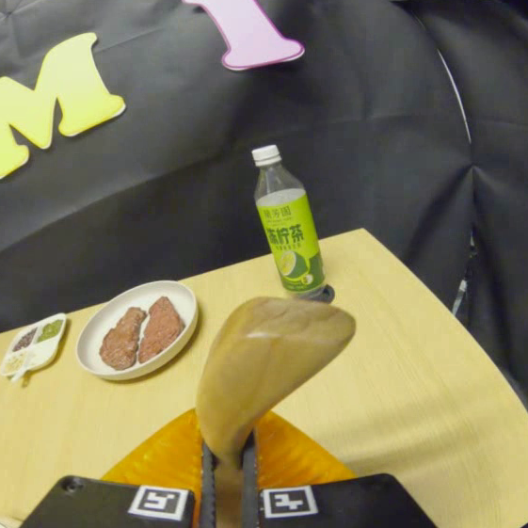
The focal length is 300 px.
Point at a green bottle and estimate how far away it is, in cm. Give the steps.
Location: (287, 225)
Endpoints: (263, 226), (312, 214)
Size in the image = √((312 − 263)² + (226 − 214)²) = 50 px
Physical size ≈ 5.7 cm
Depth = focal length × physical size / size in the image = 300 × 5.7 / 50 = 34.2 cm
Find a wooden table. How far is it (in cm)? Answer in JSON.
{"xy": [402, 394], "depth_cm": 22.3}
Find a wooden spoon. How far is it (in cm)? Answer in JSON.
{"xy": [261, 366], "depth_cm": 7.8}
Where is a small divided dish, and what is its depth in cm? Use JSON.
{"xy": [33, 346], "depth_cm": 47.8}
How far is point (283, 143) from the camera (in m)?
0.494
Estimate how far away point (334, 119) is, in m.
0.462
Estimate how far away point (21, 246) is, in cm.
57.1
